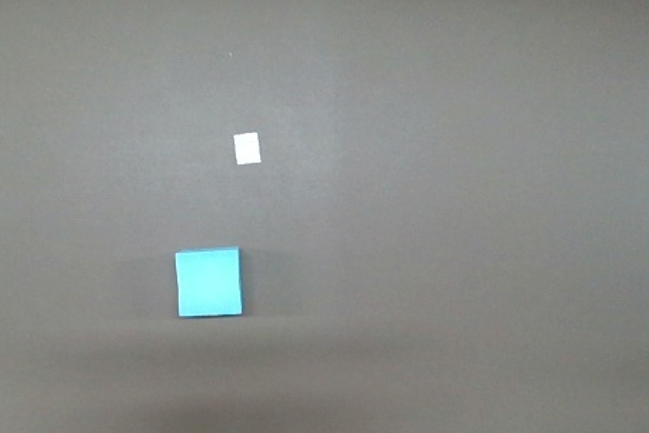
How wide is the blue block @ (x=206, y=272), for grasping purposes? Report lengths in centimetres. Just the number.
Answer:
6.1
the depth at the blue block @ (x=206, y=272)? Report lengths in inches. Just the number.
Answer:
21.1
